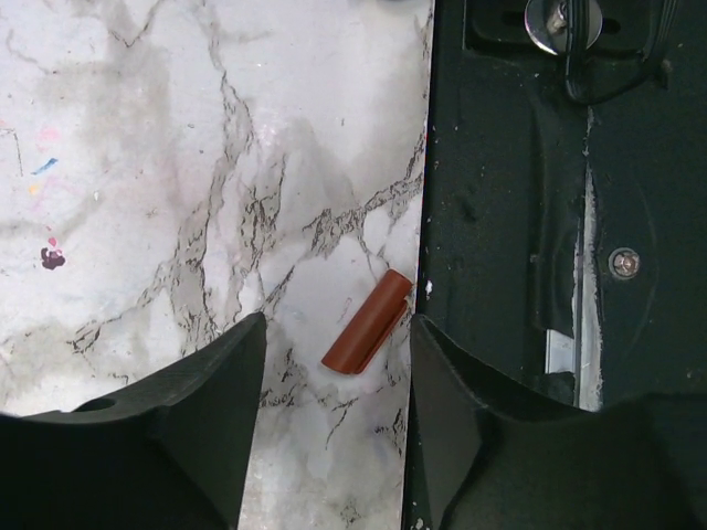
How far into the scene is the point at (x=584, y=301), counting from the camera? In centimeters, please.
16.3 centimeters or so.
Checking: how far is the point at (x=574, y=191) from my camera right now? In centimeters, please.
The point at (x=574, y=191) sits about 16.7 centimeters away.
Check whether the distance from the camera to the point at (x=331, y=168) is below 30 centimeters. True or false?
true
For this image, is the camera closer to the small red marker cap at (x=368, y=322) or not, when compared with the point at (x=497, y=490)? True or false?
false
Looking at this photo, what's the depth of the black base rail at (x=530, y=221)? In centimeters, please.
The camera is 16.6 centimeters from the black base rail at (x=530, y=221).
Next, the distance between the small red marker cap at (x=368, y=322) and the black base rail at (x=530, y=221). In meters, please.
It comes to 0.074 meters.
